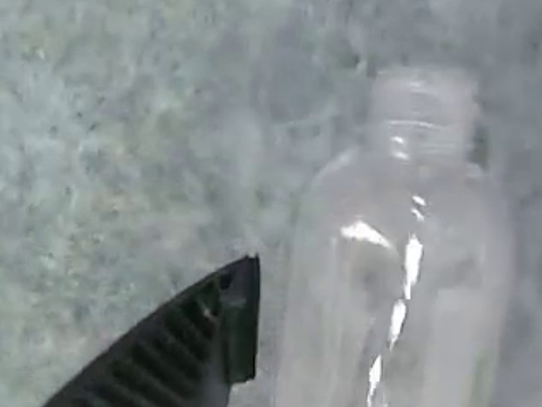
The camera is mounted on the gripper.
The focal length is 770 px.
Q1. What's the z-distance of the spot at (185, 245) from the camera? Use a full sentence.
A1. The estimated depth of the spot at (185, 245) from the camera is 17 cm.

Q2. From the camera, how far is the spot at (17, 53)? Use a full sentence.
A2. From the viewpoint of this photo, the spot at (17, 53) is 16 cm away.

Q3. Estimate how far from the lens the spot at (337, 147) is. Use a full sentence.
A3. The camera sees the spot at (337, 147) at a depth of 17 cm.

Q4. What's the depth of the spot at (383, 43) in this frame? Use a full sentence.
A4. The spot at (383, 43) sits 17 cm from the camera.

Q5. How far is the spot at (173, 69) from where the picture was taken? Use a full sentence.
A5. The spot at (173, 69) has a depth from the camera of 17 cm.

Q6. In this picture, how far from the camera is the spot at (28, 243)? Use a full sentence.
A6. The depth of the spot at (28, 243) is 17 cm.

